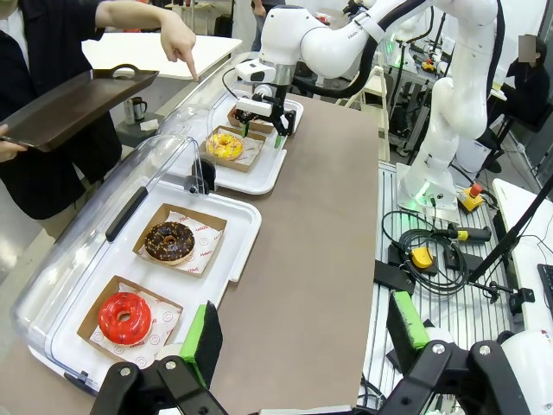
[request] If a robot asked for the rightmost of the red donut near (125, 315) and the yellow sprinkled donut near (223, 146) picked the red donut near (125, 315), did it make a mistake?
[reply] yes
[request] If the camera image is displayed rotated a half-turn, which side, right or left, would the yellow sprinkled donut near (223, 146) be on relative to the red donut near (125, 315)?
[reply] left
